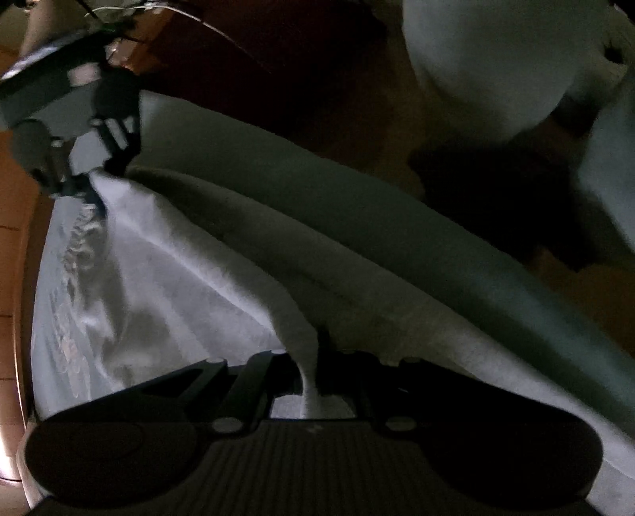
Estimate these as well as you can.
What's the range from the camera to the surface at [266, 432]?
5.6 centimetres
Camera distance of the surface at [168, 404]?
6.4 centimetres
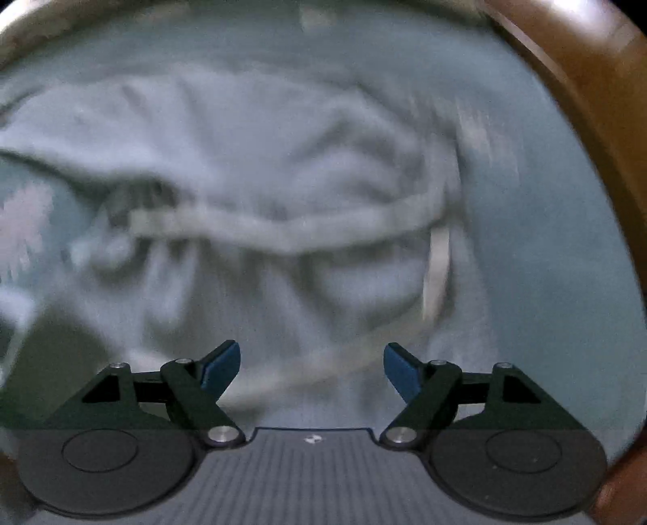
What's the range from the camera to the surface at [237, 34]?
33.4 centimetres
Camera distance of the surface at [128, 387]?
6.9 centimetres
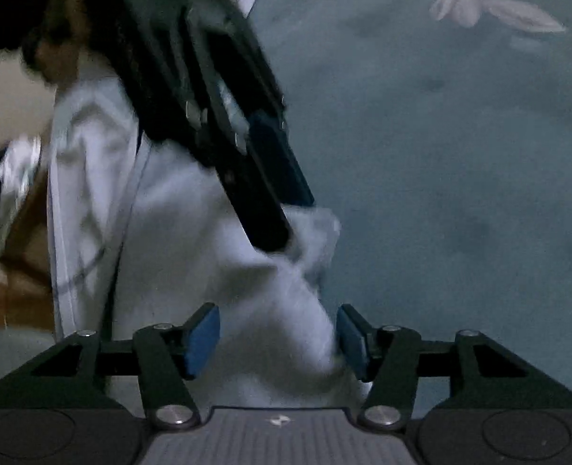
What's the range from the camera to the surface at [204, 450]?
4.8 centimetres
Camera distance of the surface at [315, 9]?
30.1 centimetres
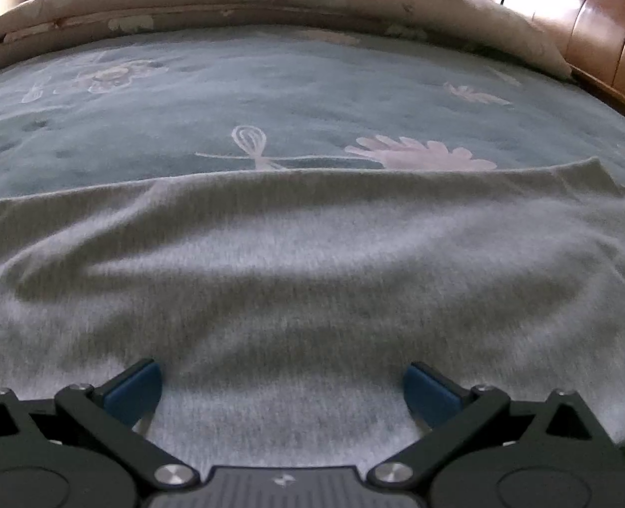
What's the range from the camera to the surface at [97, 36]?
74.4 centimetres
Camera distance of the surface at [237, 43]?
59.3 centimetres
